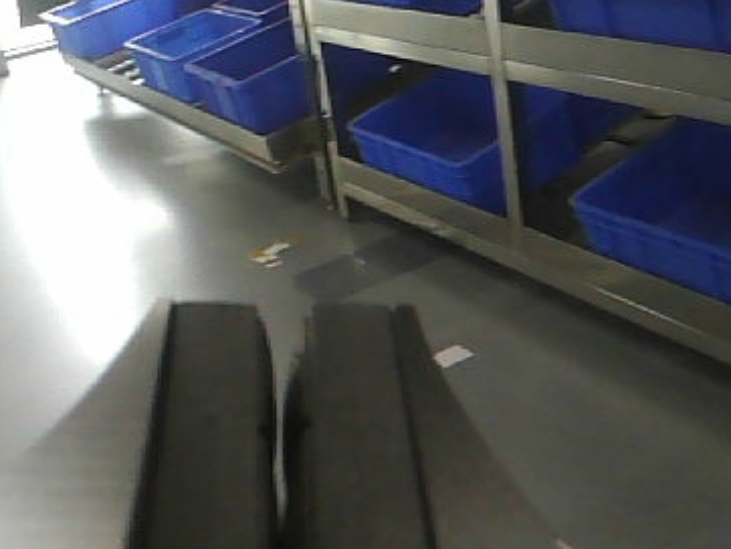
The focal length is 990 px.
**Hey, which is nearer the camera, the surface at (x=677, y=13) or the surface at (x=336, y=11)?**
The surface at (x=677, y=13)

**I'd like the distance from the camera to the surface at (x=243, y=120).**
2.53 m

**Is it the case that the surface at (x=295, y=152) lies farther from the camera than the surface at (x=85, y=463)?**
Yes

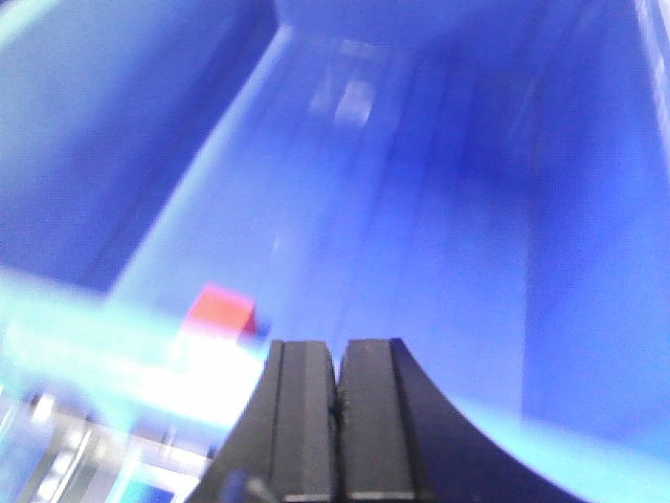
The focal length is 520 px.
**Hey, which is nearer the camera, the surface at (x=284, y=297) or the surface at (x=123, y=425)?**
The surface at (x=123, y=425)

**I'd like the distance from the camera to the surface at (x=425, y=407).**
0.09 m

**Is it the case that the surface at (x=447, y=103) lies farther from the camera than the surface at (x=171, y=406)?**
Yes

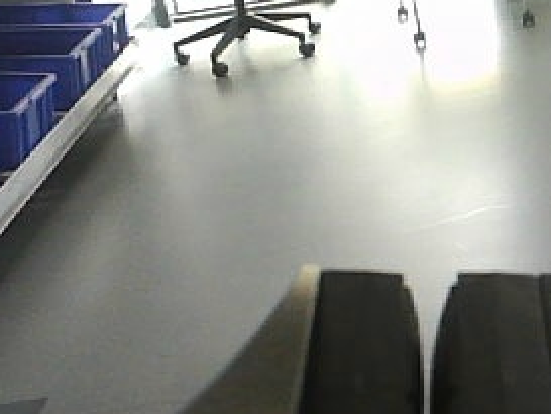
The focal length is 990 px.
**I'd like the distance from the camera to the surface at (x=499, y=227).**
2.23 m

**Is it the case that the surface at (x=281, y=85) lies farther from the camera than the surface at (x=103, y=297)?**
Yes

